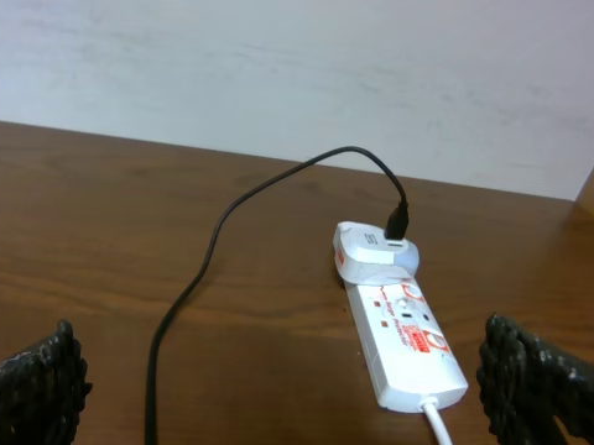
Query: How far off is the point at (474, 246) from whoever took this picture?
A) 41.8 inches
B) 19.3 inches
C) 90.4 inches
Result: B) 19.3 inches
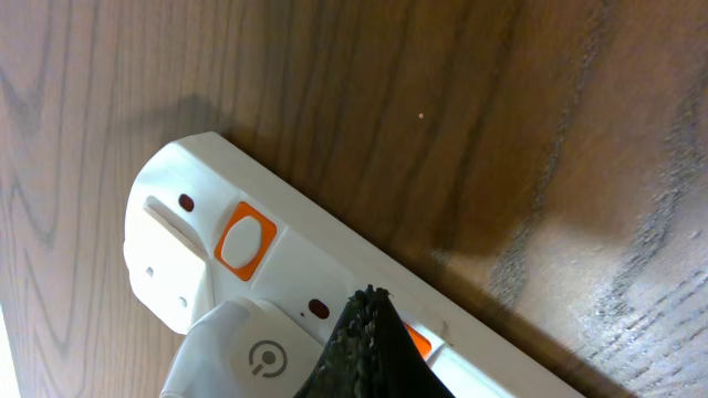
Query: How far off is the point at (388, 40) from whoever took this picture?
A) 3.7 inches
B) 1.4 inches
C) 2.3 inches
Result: A) 3.7 inches
